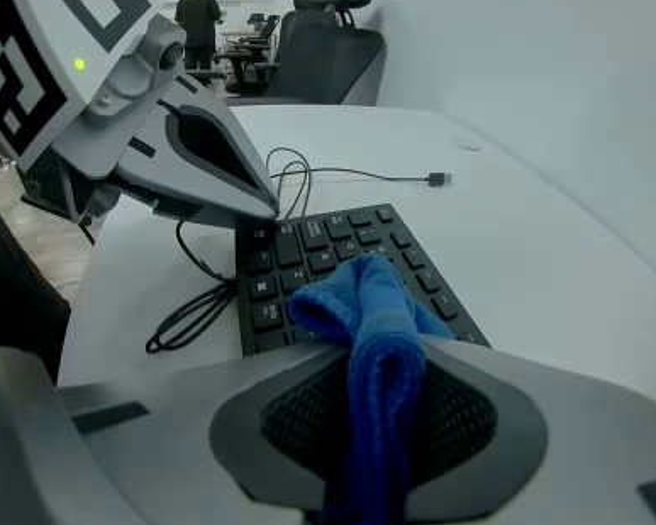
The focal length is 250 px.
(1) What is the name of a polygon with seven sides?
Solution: A heptagon.
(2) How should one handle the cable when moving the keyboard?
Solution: One should gather the cable loosely and avoid pulling on it or bending it sharply.
(3) Not the pixel distance, the real one: how far is point 478,132 from the blue cloth seen at 356,309 in centimeters?
Solution: 54.0 centimeters
(4) How do point 377,77 and point 155,244 compare, which is closer to the camera?
Solution: Point 155,244
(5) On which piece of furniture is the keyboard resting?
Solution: On the white table.
(6) Which of these two is further from the camera: the blue cloth seen at 356,309, point 278,227?
Solution: Point 278,227
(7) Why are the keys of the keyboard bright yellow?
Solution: The keys are not bright yellow; they are black.
(8) Of the two, point 478,132 and point 355,214, which is closest to the camera?
Solution: Point 355,214
